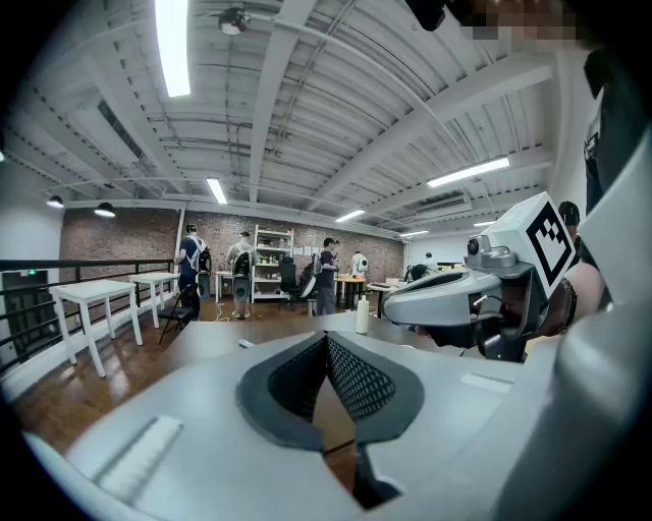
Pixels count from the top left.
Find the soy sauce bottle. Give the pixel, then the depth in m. This image doesn't seem to have a soy sauce bottle in it.
